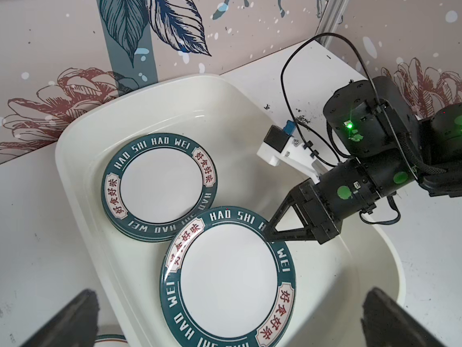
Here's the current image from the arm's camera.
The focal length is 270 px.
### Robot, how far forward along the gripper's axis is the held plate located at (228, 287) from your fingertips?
Something like 19.5 centimetres.

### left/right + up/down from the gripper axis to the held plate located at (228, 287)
It's 0.2 centimetres left and 25.1 centimetres down.

